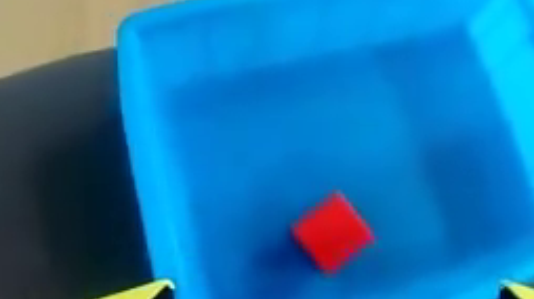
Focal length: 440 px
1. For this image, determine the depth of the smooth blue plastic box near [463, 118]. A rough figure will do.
27 cm.
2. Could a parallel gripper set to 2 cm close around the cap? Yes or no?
The camera can't see the cap from here.
